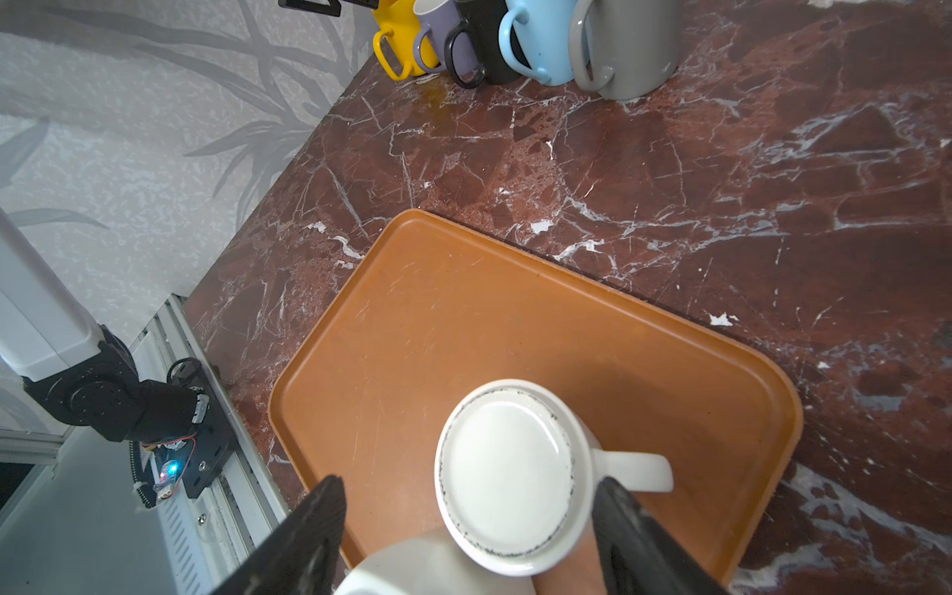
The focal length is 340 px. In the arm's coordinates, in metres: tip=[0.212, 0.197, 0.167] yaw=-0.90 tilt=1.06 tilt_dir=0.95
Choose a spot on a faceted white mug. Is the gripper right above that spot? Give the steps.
Faceted white mug: at (428, 566)
Going straight down, the gripper lands at: (533, 497)
Gap right in the picture ≈ -0.049 m
Gap up in the picture ≈ -0.025 m
Picture right, in the arm's axes = (cos(yaw), sin(yaw)) = (cos(-0.90), sin(-0.90)) = (0.622, -0.783)
Picture up, in the arm's axes = (-sin(yaw), cos(yaw)) = (0.783, 0.622)
Move = gap right × picture right + gap up × picture up = -0.049 × (0.622, -0.783) + (-0.025) × (0.783, 0.622) = (-0.050, 0.023) m
Goal = tip + move = (0.212, 0.197) + (-0.050, 0.023) = (0.162, 0.220) m
Length of the move = √((-0.050)² + 0.023²) = 0.055 m
Lined up (within 0.02 m)? 0.055 ≥ 0.02, so no
